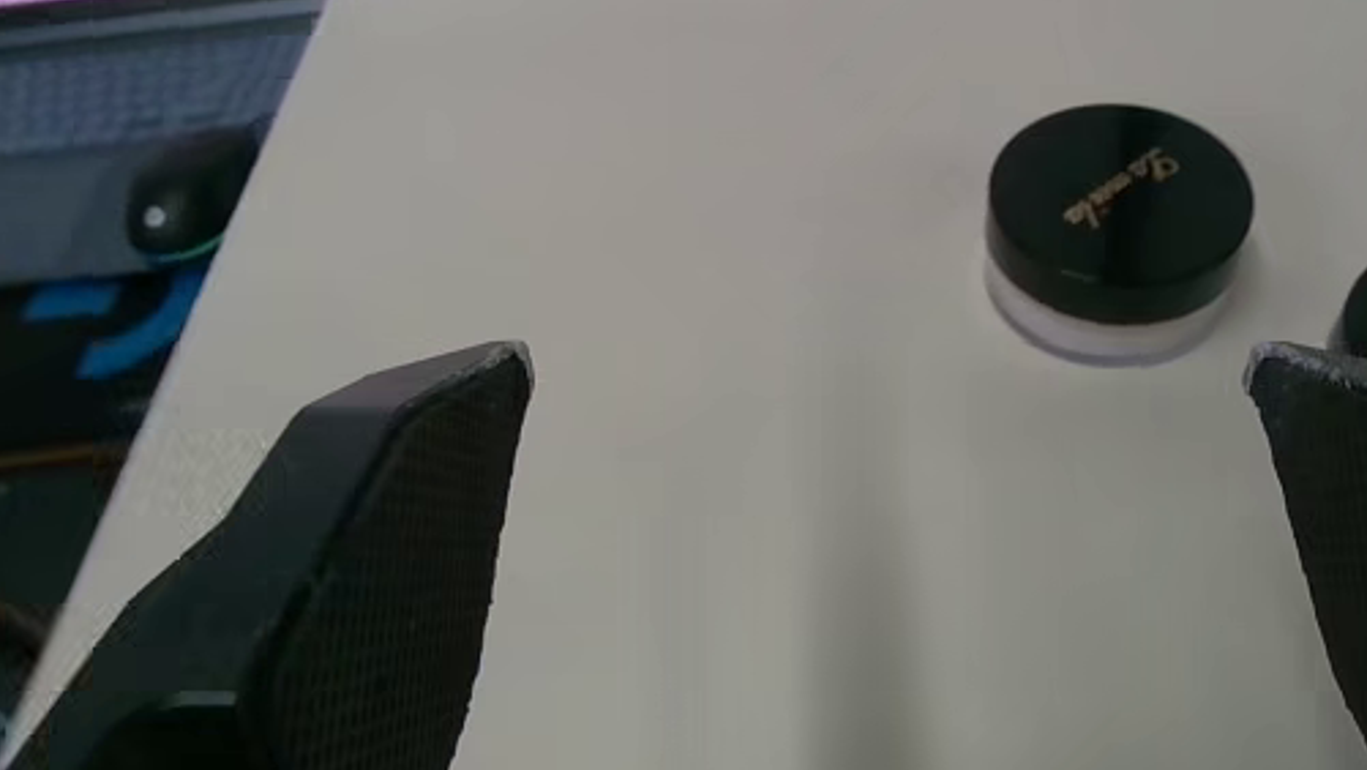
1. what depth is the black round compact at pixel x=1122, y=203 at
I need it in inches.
8.3 in
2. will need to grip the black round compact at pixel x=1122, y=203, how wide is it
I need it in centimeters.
4.9 cm
